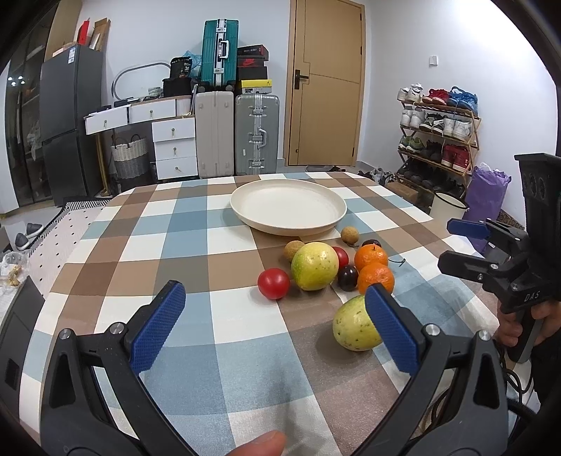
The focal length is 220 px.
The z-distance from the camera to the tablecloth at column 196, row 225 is 38.8cm.
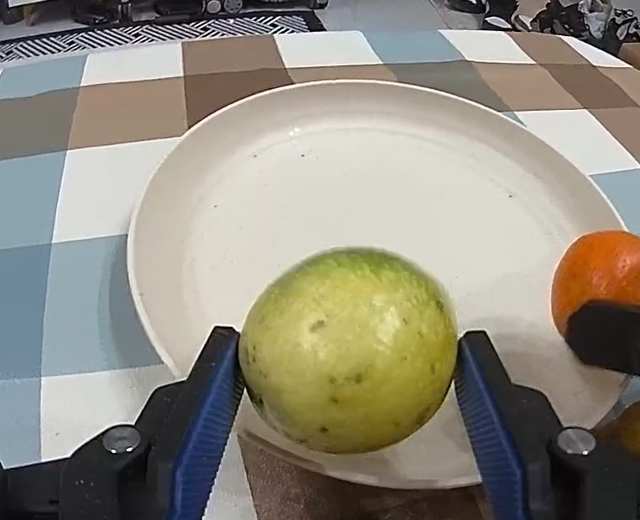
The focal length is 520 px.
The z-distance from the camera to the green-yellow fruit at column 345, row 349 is 10.4cm.
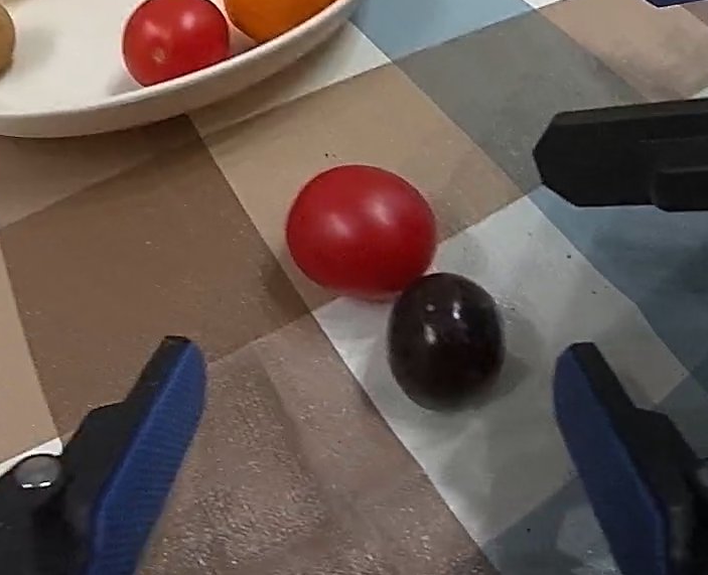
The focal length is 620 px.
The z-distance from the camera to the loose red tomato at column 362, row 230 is 15.5cm.
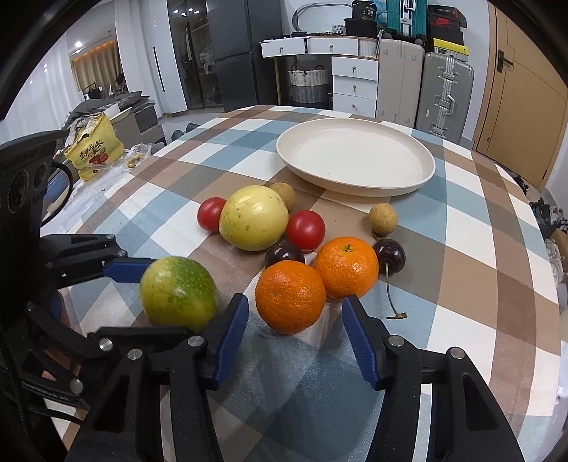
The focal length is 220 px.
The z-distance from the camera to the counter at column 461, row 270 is 15.4cm.
